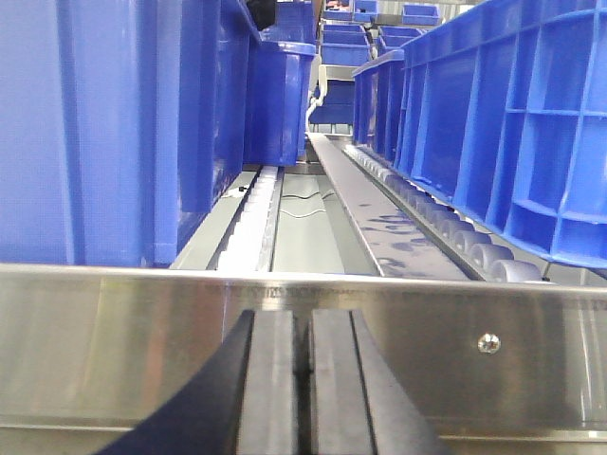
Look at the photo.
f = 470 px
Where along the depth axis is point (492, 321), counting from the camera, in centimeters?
The camera is 20 cm from point (492, 321).
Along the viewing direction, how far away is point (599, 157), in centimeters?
Looks like 24 cm.
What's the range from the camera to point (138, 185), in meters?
Looks like 0.23 m.
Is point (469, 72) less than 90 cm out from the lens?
Yes.
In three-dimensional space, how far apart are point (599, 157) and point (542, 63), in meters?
Roughly 0.07 m in a straight line.
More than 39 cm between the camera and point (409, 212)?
Yes.
